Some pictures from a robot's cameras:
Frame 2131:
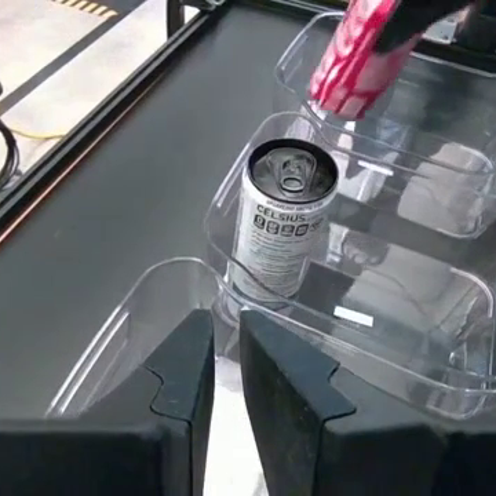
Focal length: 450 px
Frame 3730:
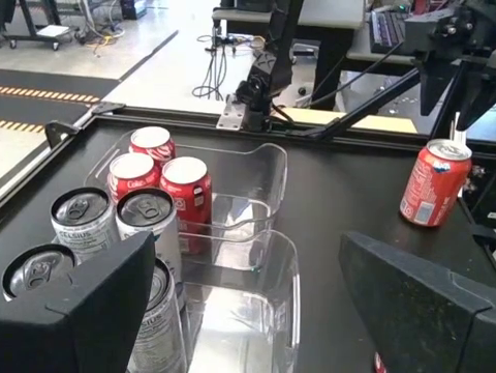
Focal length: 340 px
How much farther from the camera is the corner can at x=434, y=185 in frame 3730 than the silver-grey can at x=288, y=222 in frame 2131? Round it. 0.21 m.
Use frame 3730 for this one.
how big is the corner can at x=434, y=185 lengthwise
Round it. Roughly 0.13 m.
